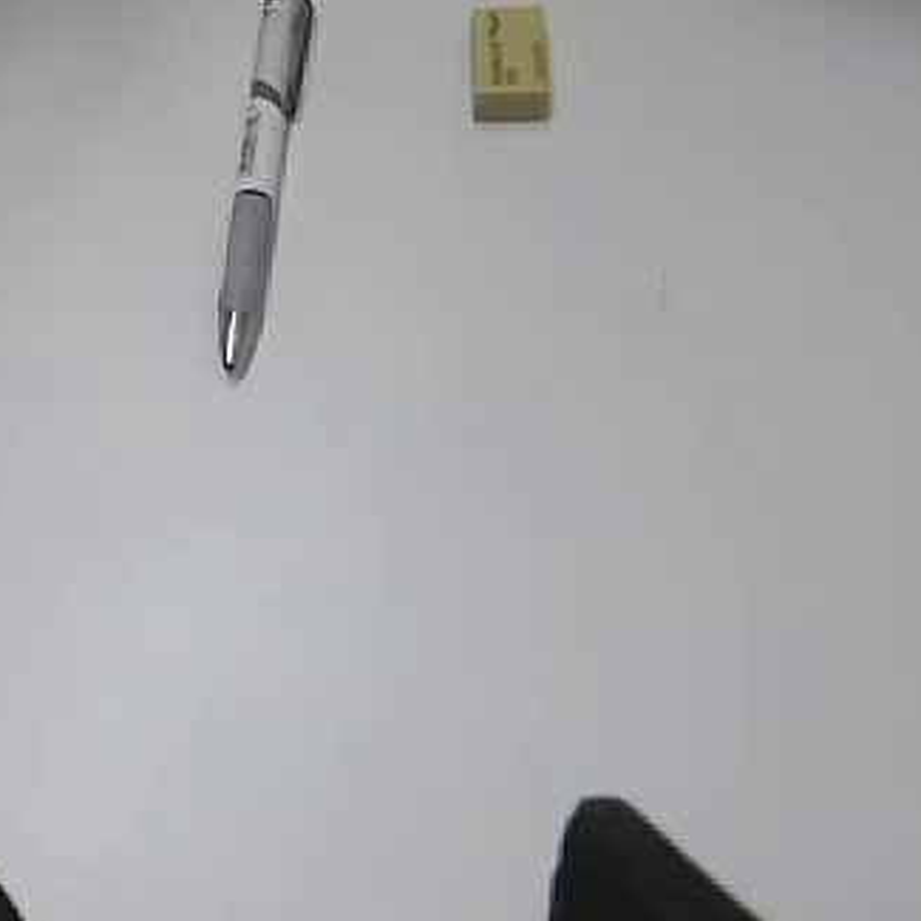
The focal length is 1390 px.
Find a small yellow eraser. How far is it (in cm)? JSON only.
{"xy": [511, 43], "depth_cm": 40.5}
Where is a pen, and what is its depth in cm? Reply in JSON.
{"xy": [284, 43], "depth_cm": 41.2}
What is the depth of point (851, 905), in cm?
31.8
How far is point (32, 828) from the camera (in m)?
0.336
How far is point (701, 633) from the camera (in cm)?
34.4
